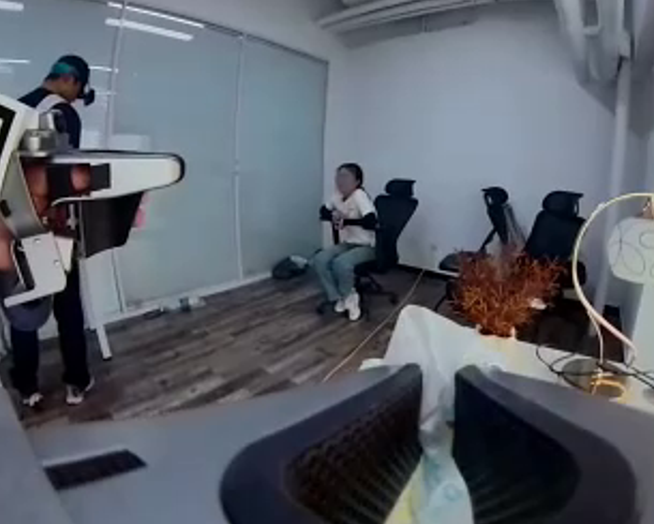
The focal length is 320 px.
### Tell me how far it is between the surface at (620,323) and the surface at (346,138).
A: 8.99m
B: 14.85m
C: 5.44m
D: 3.29m
D

### Tell me how much more distant the surface at (213,329) is than the surface at (620,323).
A: 1.43m
B: 0.85m
B

### what is distance of the surface at (346,138) to the camera
A: 0.38m
B: 1.69m
C: 0.80m
D: 3.59m
D

